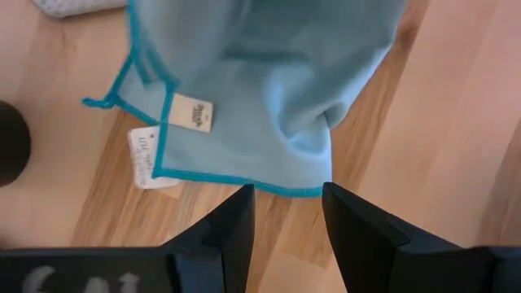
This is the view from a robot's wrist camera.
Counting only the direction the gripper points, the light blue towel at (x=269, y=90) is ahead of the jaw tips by 10.3 cm.
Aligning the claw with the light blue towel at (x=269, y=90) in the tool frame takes 0.6 cm left and 2.9 cm up.
